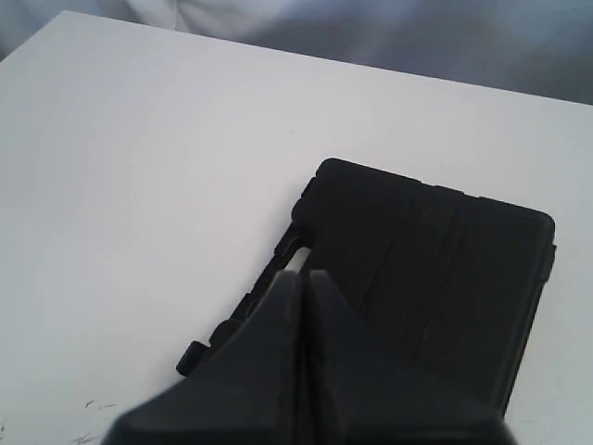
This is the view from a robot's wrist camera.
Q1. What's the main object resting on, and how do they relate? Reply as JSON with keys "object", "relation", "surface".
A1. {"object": "black case", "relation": "on", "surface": "white tabletop"}

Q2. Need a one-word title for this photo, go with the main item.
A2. Case

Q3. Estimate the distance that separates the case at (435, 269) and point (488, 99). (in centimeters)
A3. Straight line: 26.2 cm.

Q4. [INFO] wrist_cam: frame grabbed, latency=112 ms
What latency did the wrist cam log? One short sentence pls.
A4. The logged latency was 112 ms.

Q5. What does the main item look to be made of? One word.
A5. Plastic

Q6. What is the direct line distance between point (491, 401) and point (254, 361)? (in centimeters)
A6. Roughly 28.6 cm.

